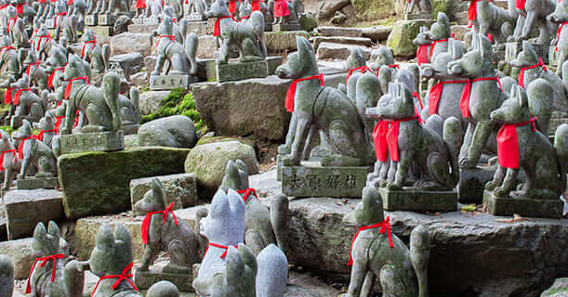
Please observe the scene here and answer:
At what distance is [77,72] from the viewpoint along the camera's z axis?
27.4ft

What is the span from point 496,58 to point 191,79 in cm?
394

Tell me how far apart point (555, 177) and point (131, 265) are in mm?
2698

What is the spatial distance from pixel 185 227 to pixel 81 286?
1080 millimetres

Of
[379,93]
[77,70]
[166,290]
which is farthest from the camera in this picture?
[77,70]

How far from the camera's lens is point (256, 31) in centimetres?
918

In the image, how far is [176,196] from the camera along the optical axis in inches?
290

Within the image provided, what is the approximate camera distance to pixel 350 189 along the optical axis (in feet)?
18.9

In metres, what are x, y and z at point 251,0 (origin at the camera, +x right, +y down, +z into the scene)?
(-0.45, -2.09, 11.17)

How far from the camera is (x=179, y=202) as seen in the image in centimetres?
738

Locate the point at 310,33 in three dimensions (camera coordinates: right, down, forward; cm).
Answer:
(42, -183, 1260)

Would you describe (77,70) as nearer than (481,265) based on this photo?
No

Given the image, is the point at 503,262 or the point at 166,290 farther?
the point at 503,262

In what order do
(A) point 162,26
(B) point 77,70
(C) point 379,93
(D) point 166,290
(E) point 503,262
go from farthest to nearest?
1. (A) point 162,26
2. (B) point 77,70
3. (C) point 379,93
4. (E) point 503,262
5. (D) point 166,290

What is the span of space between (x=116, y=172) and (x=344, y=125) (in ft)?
9.64

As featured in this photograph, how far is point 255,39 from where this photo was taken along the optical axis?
29.9ft

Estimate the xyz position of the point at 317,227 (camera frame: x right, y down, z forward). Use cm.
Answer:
(23, 54, 547)

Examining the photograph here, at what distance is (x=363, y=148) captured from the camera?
582cm

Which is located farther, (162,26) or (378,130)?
(162,26)

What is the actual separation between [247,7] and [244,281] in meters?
7.19

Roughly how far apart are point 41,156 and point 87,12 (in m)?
7.50

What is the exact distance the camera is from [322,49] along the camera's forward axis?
38.2 feet

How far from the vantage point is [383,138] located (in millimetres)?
5369
